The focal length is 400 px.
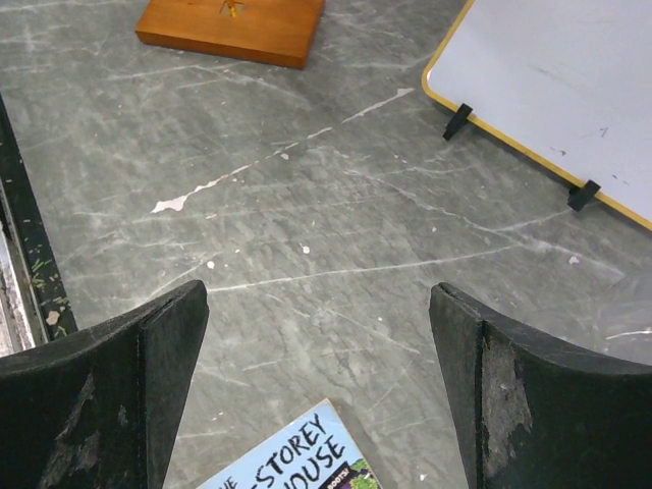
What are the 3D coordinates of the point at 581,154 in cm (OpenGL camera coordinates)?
(24.7, 8.7, -39.6)

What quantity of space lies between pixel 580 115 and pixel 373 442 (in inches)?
14.41

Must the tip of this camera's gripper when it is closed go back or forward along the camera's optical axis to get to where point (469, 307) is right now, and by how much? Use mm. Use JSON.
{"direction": "back", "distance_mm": 34}

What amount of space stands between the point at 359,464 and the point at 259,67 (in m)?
0.437

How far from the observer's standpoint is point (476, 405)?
0.345 feet

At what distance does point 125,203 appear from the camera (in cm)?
41.7

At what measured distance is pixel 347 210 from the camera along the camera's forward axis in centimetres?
41.5

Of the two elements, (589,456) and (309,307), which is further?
(309,307)

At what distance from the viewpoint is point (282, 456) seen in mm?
312

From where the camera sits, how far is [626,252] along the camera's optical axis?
39.9cm

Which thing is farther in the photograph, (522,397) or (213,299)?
(213,299)

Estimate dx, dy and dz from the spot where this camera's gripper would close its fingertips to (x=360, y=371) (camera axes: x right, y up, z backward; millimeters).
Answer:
(27, -99, -207)

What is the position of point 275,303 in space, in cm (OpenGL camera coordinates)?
(-5.5, -5.8, -37.9)

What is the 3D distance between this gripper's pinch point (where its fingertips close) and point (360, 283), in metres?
0.240

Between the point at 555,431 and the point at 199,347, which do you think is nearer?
the point at 555,431

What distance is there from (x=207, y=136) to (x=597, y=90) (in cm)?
40.4

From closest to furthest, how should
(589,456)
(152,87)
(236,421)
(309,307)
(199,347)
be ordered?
1. (589,456)
2. (199,347)
3. (236,421)
4. (309,307)
5. (152,87)

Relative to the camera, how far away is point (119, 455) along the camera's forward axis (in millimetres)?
85

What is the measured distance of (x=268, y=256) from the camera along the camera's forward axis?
396 millimetres

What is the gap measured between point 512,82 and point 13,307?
539 millimetres

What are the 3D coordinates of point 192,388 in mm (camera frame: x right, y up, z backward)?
(-125, -129, -350)

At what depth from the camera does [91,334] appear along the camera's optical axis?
0.295 ft

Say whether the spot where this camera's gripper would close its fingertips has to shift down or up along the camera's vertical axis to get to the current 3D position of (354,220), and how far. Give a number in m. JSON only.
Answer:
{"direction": "up", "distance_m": 0.038}

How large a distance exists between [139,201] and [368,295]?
0.258m

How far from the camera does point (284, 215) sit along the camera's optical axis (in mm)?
412

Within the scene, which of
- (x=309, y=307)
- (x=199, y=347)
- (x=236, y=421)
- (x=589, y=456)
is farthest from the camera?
(x=309, y=307)

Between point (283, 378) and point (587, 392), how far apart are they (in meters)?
0.319
